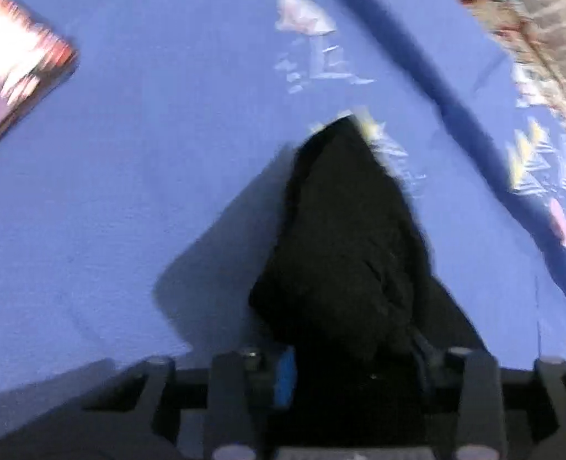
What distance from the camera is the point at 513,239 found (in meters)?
0.477

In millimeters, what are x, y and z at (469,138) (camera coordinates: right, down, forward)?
(235, -118, 476)

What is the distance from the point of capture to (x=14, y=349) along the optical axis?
0.381 feet

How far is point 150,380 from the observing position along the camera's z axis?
0.088 meters

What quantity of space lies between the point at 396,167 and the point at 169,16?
21.7 centimetres

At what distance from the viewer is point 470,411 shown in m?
0.065

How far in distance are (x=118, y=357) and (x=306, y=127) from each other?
0.193 meters

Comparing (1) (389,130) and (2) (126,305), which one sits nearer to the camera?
(2) (126,305)

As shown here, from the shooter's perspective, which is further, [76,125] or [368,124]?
[368,124]

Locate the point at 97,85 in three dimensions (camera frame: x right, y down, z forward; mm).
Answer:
(-95, -70, 182)

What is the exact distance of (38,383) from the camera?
11.6cm

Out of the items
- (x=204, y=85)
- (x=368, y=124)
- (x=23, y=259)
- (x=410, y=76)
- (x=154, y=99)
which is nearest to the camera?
(x=23, y=259)

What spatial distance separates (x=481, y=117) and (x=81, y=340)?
0.501 meters

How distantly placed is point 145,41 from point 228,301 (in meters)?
0.155

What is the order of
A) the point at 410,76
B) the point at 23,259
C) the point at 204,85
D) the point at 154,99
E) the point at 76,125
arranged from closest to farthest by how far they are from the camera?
the point at 23,259, the point at 76,125, the point at 154,99, the point at 204,85, the point at 410,76

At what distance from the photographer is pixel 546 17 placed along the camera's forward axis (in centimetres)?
93.1

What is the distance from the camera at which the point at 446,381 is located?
92 mm

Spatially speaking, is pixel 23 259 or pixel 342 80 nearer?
pixel 23 259

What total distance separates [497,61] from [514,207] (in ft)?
0.711

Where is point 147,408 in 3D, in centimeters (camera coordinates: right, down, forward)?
(-2.9, 3.6, 7.5)

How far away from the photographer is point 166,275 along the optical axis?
0.166 metres

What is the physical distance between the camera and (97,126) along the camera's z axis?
17.4cm

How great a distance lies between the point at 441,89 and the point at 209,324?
1.395 feet
